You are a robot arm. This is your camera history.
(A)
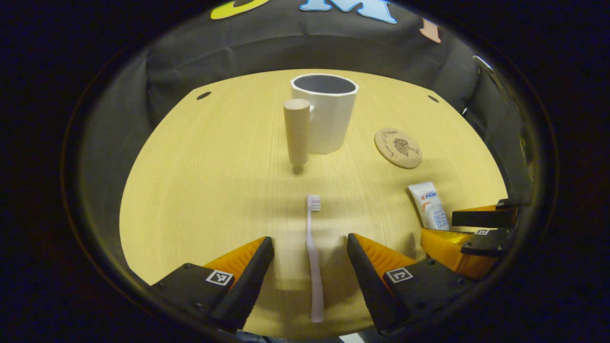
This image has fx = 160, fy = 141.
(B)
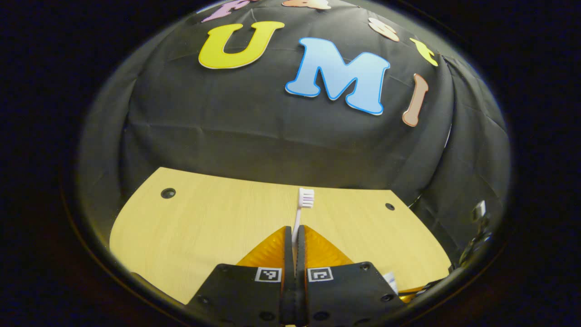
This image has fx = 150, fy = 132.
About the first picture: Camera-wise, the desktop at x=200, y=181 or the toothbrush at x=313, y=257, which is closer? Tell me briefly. The toothbrush is closest.
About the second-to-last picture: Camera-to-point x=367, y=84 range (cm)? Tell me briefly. Estimated at 40.0 centimetres.
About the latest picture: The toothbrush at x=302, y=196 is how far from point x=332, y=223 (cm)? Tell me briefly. That's roughly 34.5 centimetres.
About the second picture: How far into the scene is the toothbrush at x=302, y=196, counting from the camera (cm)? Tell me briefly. 15.2 centimetres or so.
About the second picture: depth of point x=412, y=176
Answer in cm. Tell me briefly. 62.2 centimetres or so.
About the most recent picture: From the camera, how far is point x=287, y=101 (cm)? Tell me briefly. Maybe 44.9 centimetres.
